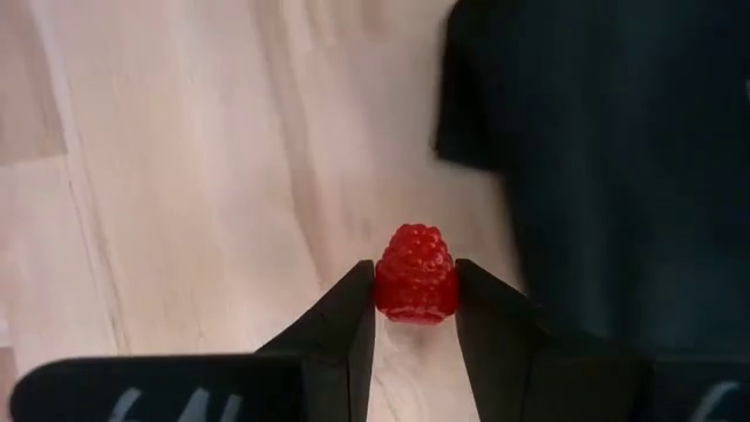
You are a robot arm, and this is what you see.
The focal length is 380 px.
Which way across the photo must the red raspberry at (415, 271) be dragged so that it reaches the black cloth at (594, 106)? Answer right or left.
Right.
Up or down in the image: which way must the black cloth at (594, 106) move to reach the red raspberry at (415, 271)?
Down.
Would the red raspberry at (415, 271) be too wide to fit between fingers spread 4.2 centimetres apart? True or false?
False.
